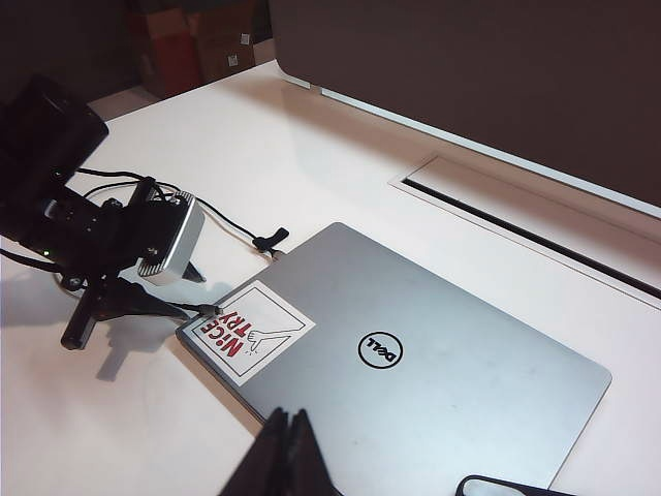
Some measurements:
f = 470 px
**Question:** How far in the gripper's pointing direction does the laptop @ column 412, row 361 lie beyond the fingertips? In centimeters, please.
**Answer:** 24.0 cm

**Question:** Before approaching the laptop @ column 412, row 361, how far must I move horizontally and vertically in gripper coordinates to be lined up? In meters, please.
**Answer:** right: 0.071 m, down: 0.221 m

